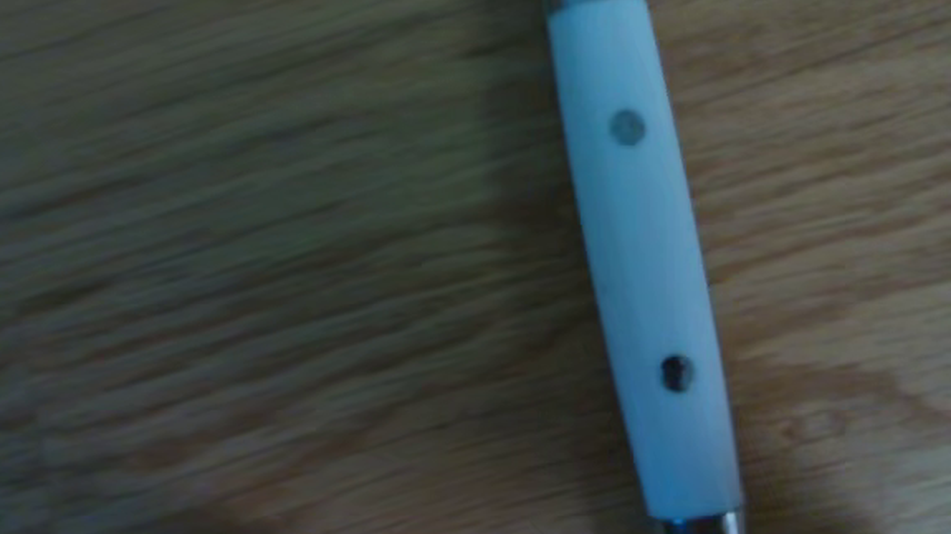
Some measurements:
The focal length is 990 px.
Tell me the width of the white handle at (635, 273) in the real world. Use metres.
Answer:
I'd say 0.015 m.
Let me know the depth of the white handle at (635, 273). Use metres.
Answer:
Its depth is about 0.138 m.
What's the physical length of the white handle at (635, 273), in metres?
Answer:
My estimate is 0.073 m.
